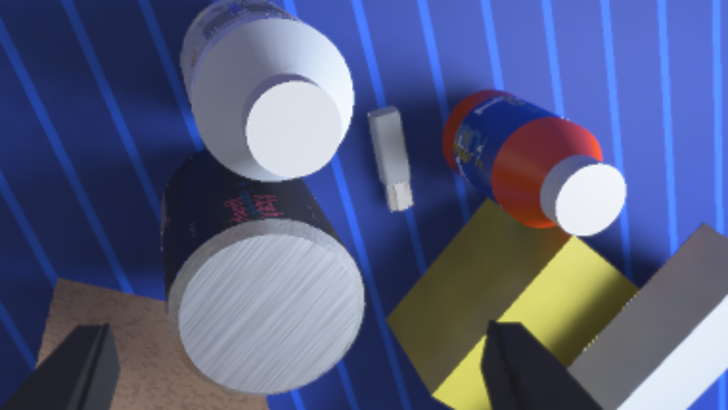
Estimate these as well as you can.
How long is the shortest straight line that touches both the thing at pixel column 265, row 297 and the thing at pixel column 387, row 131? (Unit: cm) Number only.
4

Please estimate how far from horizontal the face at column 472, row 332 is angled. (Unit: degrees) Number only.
89

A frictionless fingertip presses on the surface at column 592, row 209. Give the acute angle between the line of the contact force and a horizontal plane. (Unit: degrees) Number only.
90

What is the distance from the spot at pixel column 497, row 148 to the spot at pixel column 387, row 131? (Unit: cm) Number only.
6

